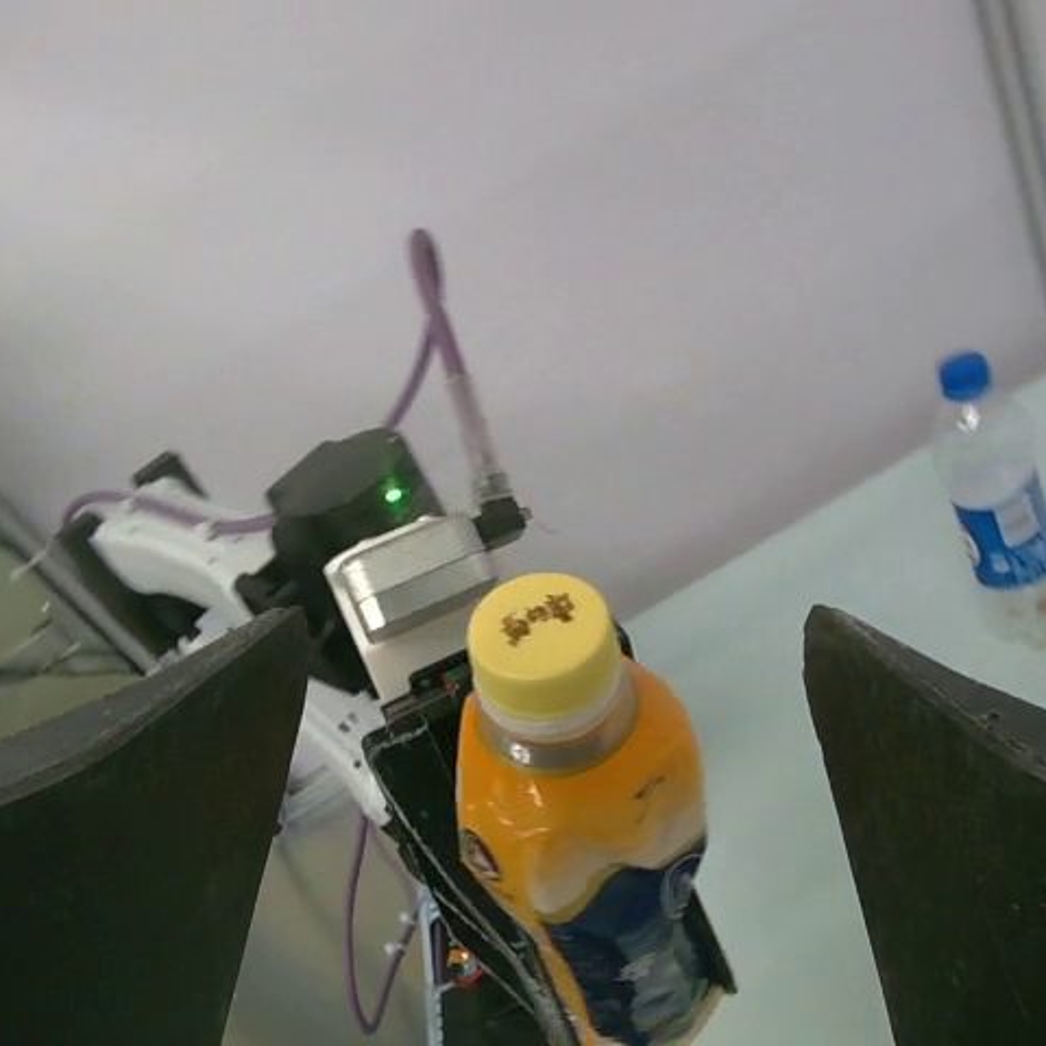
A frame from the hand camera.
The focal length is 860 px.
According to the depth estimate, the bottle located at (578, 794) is 17.5 cm from the camera.
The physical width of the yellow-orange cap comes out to 2.8 cm.
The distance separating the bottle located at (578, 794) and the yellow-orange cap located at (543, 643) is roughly 3.7 cm.
